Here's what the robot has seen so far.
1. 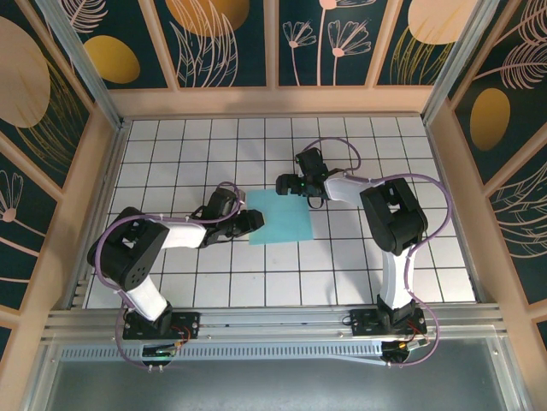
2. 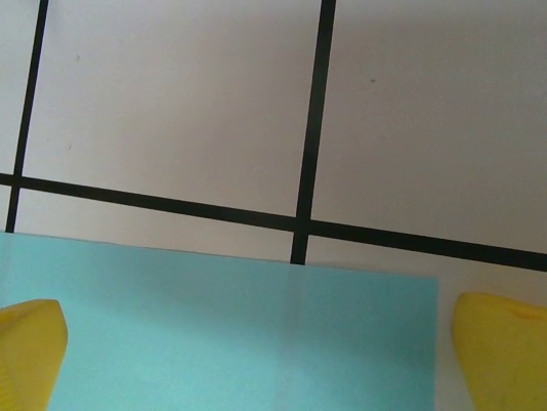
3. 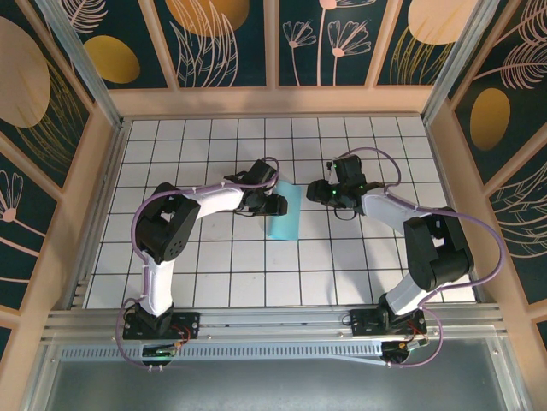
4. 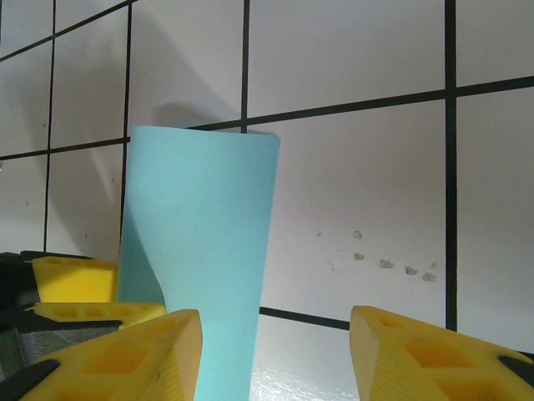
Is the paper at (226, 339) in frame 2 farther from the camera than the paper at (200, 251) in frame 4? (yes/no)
No.
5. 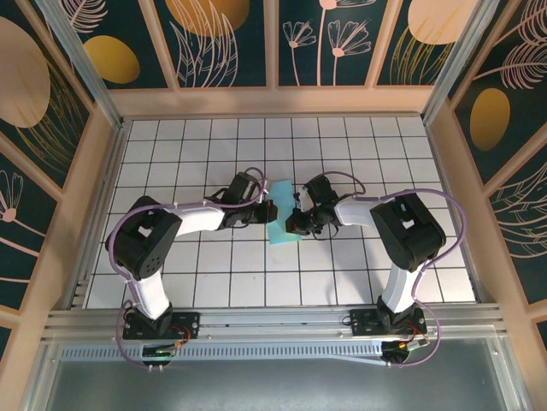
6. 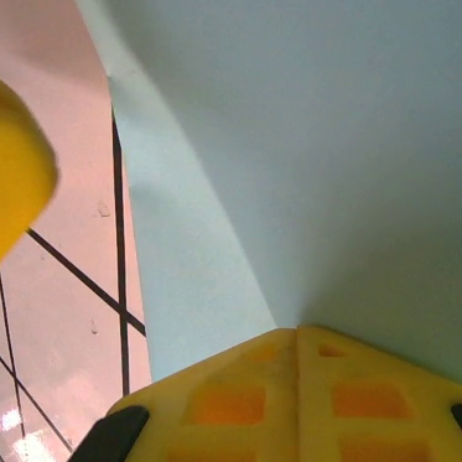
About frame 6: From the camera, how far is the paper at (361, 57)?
Around 7.1 centimetres.
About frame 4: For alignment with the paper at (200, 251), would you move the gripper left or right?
Left.
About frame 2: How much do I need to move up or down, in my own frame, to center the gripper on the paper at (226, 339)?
1.9 centimetres down.
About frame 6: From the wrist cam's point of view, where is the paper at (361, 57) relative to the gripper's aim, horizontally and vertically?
0.9 centimetres to the right / 5.6 centimetres up.
